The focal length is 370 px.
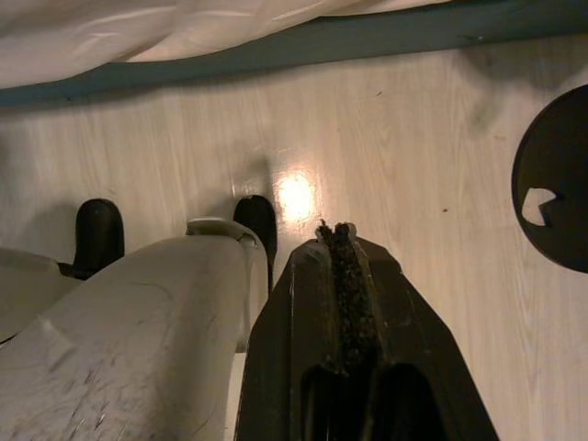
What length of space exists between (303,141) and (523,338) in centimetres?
55.2

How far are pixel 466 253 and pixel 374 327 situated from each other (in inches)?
26.43

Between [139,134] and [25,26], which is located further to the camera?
[139,134]

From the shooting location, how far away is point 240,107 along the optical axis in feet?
1.96

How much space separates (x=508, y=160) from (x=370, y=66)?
0.29 metres

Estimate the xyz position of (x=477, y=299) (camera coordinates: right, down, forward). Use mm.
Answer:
(338, 149, 679)

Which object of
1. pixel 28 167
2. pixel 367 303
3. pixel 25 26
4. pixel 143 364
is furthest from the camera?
pixel 28 167

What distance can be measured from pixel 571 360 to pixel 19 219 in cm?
102.0

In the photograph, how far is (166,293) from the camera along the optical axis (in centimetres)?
13.6

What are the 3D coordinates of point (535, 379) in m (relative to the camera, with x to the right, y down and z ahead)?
(0.464, 0.310, 0.709)

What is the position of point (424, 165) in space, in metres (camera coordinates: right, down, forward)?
(0.226, -0.089, 0.636)

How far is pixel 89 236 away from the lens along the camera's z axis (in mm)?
600

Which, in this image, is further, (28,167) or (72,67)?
(28,167)

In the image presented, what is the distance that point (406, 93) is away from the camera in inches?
23.93

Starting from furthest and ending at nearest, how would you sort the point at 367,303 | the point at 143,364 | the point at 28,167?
the point at 28,167 → the point at 143,364 → the point at 367,303

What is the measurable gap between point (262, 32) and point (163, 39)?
89 mm

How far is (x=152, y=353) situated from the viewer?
11.0 cm

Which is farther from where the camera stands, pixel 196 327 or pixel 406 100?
pixel 406 100

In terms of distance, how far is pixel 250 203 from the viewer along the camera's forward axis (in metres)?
0.62

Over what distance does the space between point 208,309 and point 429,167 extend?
1.889ft

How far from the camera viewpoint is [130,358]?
0.11 m

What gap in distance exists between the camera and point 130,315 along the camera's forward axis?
12.3 cm

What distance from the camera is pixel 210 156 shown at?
23.87 inches
